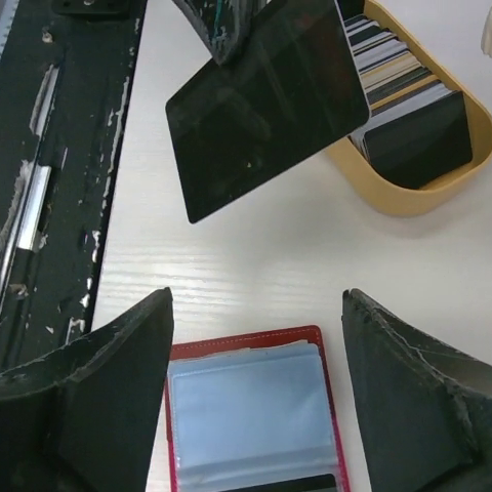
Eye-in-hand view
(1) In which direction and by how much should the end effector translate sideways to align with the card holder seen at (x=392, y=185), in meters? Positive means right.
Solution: +0.086
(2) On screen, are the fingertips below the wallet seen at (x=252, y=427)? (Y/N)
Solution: N
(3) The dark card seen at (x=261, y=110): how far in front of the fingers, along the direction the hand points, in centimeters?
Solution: 4.5
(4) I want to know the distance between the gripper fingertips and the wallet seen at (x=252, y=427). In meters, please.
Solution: 0.146
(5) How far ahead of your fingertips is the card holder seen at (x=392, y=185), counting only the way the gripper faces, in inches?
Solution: 5.2
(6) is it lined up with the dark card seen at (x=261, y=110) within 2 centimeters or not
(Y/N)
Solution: N
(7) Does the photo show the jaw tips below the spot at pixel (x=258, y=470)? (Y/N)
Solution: N
